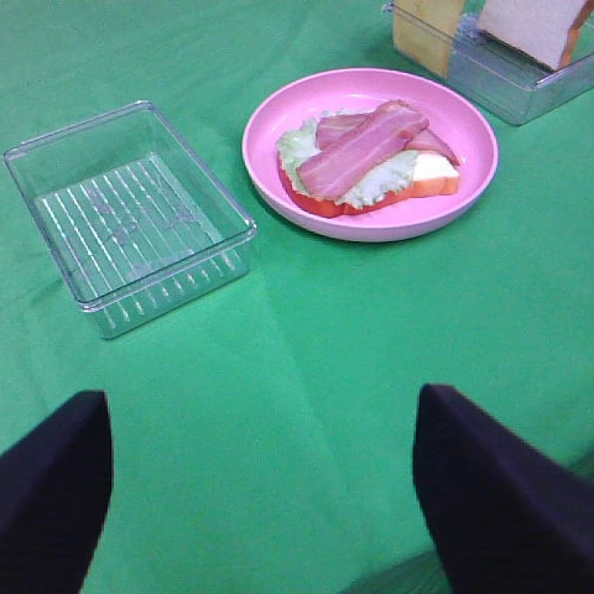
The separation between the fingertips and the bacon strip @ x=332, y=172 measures 38.6 cm.
